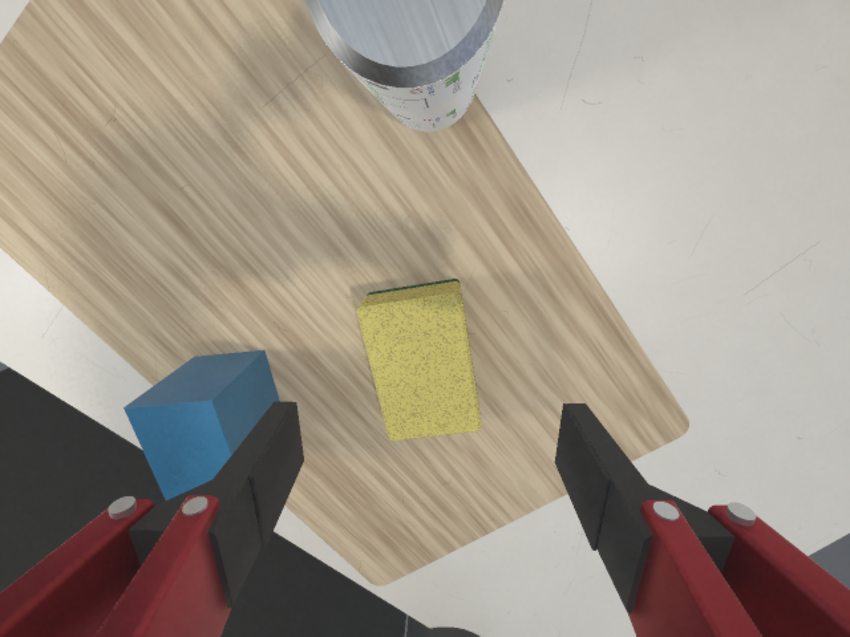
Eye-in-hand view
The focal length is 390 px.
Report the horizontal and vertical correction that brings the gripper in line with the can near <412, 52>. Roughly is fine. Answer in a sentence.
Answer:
The end effector points straight at the can near <412, 52> after shifting 0 inches to the left and 4 inches up.
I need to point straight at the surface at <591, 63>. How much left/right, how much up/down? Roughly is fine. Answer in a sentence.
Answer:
The in-plane displacement between the gripper axis and the surface at <591, 63> amounts to 3 inches to the right and 5 inches up.
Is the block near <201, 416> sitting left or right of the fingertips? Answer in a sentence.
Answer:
The side of the gripper that the block near <201, 416> is on is the left.
